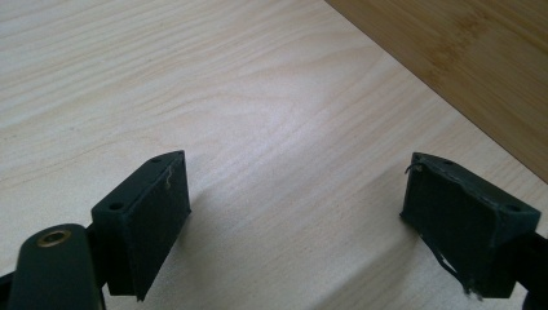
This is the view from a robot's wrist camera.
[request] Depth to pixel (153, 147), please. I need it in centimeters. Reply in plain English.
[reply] Looks like 11.3 cm.
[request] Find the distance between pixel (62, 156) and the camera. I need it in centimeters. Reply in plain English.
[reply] The depth is 11.1 cm.
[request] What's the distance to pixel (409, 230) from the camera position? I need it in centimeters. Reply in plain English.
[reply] Maybe 9.7 cm.
